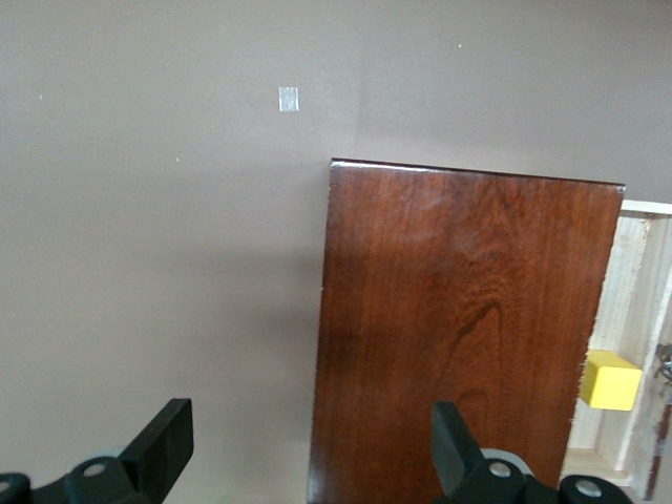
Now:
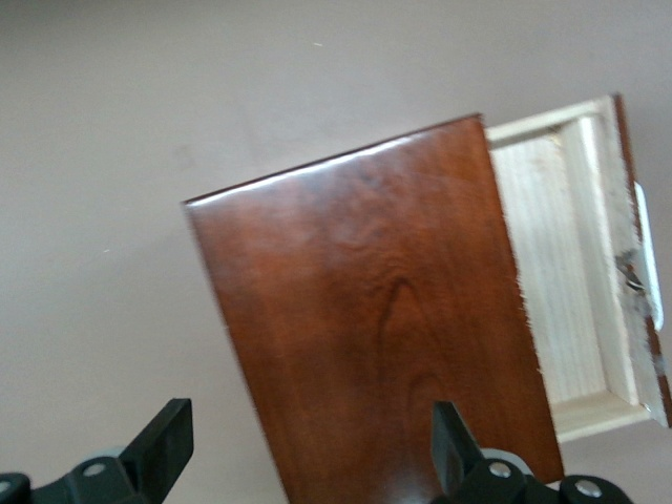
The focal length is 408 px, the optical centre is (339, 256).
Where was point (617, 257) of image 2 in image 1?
[661, 346]
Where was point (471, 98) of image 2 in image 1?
[572, 152]
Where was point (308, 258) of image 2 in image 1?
[423, 254]
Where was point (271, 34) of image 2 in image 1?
[421, 17]
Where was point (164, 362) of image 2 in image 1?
[193, 287]
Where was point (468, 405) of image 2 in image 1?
[502, 429]
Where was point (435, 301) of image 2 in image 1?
[514, 332]
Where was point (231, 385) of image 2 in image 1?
[249, 331]
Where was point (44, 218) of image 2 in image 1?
[128, 105]
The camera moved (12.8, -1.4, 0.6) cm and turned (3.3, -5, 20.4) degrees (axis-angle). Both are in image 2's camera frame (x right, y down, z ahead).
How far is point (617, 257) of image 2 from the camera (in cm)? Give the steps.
Match in image 1: (661, 346)
Lens distortion: small
Corrected for the turn = (661, 346) rotated by (-3.3, 5, -20.4) degrees = (742, 243)
Disparity in x = 742 − 617 = 125 px
Pixels from centre = 742 − 339 = 403 px
Depth = (focal length × move right − pixels from centre × move ahead) / disparity = (408 × 12.8 − 403 × 0.6) / 125 = (5222.4 − 241.8) / 125 = 4980.6 / 125 = 39.8 cm
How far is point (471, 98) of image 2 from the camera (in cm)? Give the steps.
Match in image 1: (572, 152)
Lens distortion: small
Corrected for the turn = (572, 152) rotated by (-3.3, 5, -20.4) degrees = (566, 89)
Disparity in x = 566 − 471 = 95 px
Pixels from centre = 566 − 339 = 227 px
Depth = (focal length × move right − pixels from centre × move ahead) / disparity = (408 × 12.8 − 227 × 0.6) / 95 = (5222.4 − 136.2) / 95 = 5086.2 / 95 = 53.5 cm
